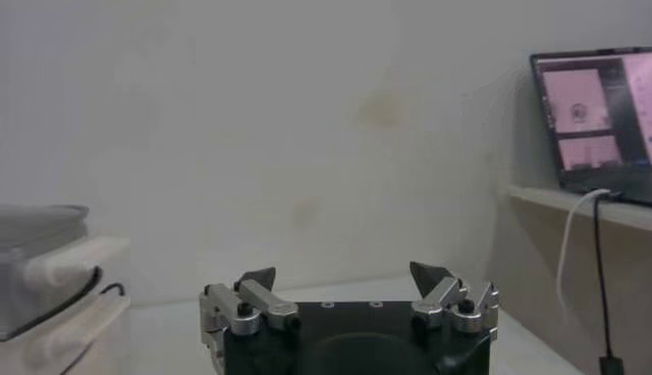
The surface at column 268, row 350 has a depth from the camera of 5.3 inches.
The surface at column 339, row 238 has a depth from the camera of 25.5 inches.
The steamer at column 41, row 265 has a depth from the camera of 10.5 inches.
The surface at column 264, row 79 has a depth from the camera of 23.3 inches.
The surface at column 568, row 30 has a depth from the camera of 25.4 inches.
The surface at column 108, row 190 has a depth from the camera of 23.1 inches.
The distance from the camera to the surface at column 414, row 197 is 25.7 inches.
